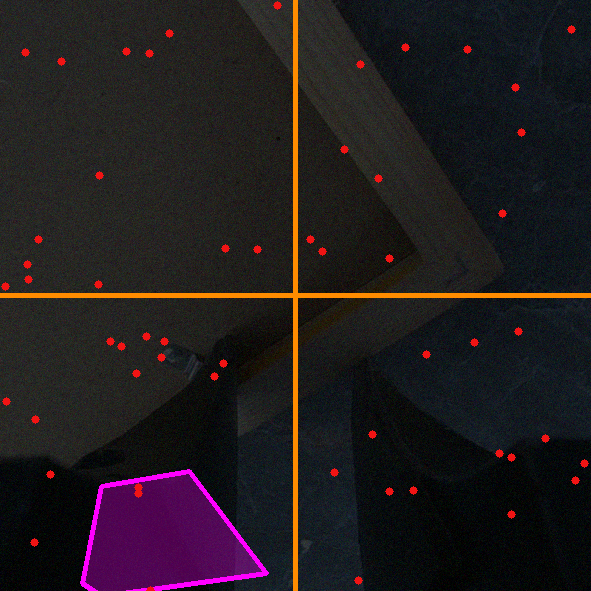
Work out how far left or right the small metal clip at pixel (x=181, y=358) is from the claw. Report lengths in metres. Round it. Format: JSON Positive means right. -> {"right_m": -0.04}
